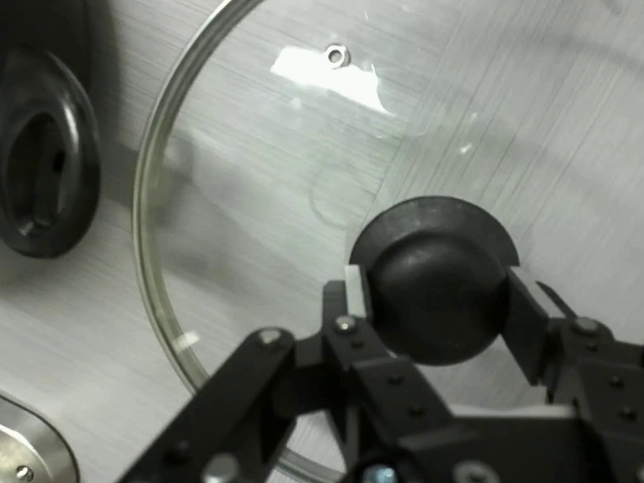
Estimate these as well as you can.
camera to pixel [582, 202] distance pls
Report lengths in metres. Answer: 0.243 metres
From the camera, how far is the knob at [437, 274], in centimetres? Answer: 15.4 centimetres
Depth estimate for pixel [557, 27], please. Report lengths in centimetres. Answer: 22.4 centimetres
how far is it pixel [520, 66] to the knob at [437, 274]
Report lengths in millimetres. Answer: 137 millimetres
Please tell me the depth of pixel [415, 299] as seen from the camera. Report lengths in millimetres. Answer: 155 millimetres
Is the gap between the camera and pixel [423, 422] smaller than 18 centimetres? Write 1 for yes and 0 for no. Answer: 1
